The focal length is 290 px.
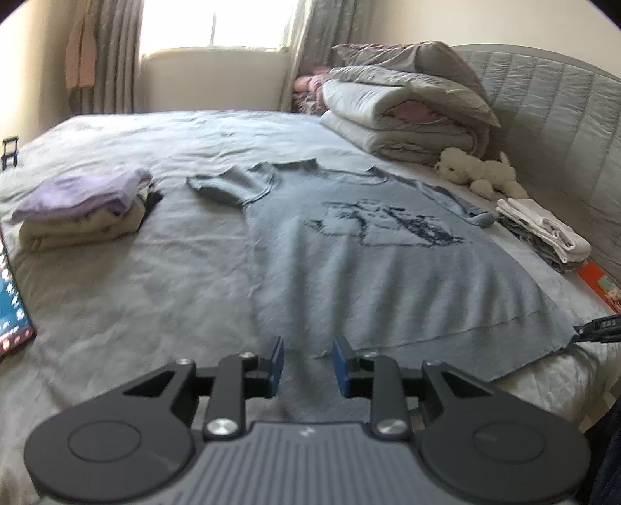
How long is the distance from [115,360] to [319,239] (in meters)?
0.28

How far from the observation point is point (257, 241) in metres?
0.35

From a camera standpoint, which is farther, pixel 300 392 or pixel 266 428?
pixel 300 392

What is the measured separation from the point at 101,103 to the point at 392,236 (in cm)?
270.6

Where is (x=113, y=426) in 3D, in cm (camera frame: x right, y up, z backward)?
(-4.6, -3.7, -5.1)

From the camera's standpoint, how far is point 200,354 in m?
0.21

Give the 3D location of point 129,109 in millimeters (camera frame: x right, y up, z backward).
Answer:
(-1519, 1410, -1855)

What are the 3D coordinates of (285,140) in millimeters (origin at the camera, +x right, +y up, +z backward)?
(-69, 446, -894)

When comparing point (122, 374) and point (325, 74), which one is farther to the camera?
point (325, 74)

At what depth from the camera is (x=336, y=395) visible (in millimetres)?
200

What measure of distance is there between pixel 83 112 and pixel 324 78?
209.6cm

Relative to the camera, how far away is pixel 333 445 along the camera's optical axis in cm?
5.5

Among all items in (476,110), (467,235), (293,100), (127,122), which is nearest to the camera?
(467,235)

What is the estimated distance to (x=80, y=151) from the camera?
64.8 cm

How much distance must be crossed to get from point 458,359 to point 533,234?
1.600ft

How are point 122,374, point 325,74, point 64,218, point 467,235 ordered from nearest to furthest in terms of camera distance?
point 122,374 < point 64,218 < point 467,235 < point 325,74

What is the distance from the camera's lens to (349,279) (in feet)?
1.02

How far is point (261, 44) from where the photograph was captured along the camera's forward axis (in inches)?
79.01

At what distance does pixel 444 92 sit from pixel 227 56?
2.13 meters

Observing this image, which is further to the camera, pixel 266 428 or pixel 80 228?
pixel 80 228

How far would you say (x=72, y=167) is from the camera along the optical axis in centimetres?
52.8

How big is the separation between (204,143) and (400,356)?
771mm

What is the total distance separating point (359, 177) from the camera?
0.63 m
